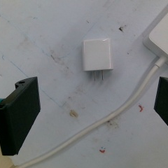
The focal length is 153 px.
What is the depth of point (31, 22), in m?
0.273
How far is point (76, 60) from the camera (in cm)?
26.3
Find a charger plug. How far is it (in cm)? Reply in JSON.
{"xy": [96, 55], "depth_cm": 23.6}
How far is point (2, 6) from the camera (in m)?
0.279
